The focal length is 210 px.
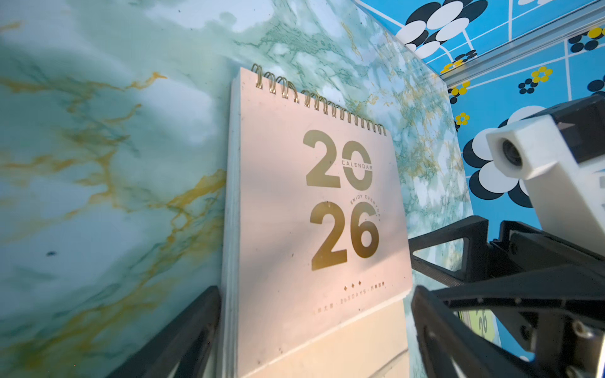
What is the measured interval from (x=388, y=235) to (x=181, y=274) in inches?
5.78

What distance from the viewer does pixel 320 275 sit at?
4.94 inches

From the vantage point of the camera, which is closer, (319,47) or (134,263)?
(134,263)

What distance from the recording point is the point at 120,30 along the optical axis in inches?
3.50

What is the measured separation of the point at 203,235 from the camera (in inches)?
3.90

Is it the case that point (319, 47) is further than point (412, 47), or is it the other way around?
point (412, 47)

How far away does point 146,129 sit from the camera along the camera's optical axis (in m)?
0.090

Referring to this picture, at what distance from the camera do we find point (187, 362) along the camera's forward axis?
0.078 meters

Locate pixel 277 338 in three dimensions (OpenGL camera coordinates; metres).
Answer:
(-0.017, -0.073, -0.102)

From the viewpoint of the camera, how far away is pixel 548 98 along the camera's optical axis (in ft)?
1.578

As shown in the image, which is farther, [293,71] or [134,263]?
[293,71]

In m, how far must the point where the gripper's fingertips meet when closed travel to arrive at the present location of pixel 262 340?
0.031

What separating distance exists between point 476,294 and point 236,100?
164 mm

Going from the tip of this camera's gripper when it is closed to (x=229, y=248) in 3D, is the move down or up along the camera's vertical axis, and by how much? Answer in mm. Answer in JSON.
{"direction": "up", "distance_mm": 19}

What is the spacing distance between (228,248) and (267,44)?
0.126 metres

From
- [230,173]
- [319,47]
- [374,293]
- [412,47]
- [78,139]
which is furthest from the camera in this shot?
[412,47]

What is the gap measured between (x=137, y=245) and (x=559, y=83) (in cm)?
75.9

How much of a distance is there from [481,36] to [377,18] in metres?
0.279

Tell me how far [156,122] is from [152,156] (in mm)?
15

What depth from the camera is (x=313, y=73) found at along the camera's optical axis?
0.174m

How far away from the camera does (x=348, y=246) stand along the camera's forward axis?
144mm

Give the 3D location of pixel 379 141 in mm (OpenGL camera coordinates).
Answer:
(61, 31, -194)

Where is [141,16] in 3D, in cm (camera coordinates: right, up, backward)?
(-7.7, 6.8, -9.5)

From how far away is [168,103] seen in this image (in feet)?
0.319

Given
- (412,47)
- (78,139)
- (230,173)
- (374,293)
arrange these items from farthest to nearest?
(412,47)
(374,293)
(230,173)
(78,139)

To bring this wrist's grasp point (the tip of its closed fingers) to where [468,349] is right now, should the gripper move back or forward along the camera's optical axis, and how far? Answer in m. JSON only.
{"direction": "back", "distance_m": 0.033}

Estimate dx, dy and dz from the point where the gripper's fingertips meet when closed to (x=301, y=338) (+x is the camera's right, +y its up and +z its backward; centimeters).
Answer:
(-0.6, -2.9, -1.6)
